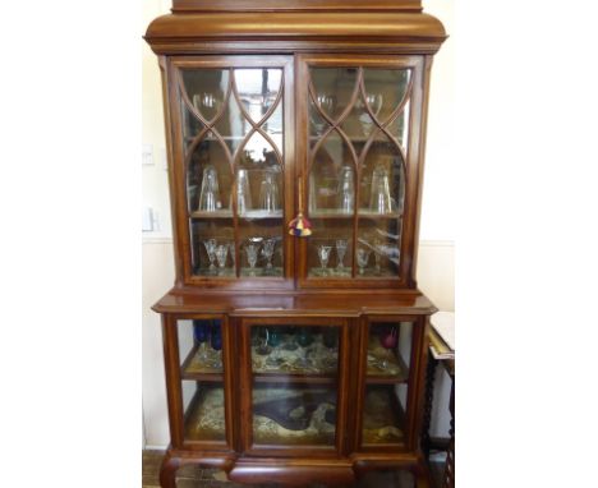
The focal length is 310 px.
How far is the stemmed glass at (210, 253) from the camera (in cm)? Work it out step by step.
Edges: (207, 239), (214, 271)
Physical size ≈ 12.4 cm
Apparent size = √((214 − 207)² + (271 − 239)²) = 33 px
Depth = focal length × physical size / apparent size = 310 × 12.4 / 33 = 116.5 cm
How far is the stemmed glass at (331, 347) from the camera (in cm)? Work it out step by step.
Edges: (333, 327), (332, 369)
Physical size ≈ 14.7 cm
Apparent size = √((333 − 332)² + (369 − 327)²) = 42 px
Depth = focal length × physical size / apparent size = 310 × 14.7 / 42 = 108.5 cm
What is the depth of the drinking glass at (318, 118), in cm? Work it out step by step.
Edges: (322, 93), (320, 135)
Physical size ≈ 14.1 cm
Apparent size = √((322 − 320)² + (135 − 93)²) = 42 px
Depth = focal length × physical size / apparent size = 310 × 14.1 / 42 = 104.1 cm
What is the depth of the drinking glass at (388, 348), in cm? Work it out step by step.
Edges: (393, 325), (391, 372)
Physical size ≈ 16.2 cm
Apparent size = √((393 − 391)² + (372 − 325)²) = 47 px
Depth = focal length × physical size / apparent size = 310 × 16.2 / 47 = 106.9 cm
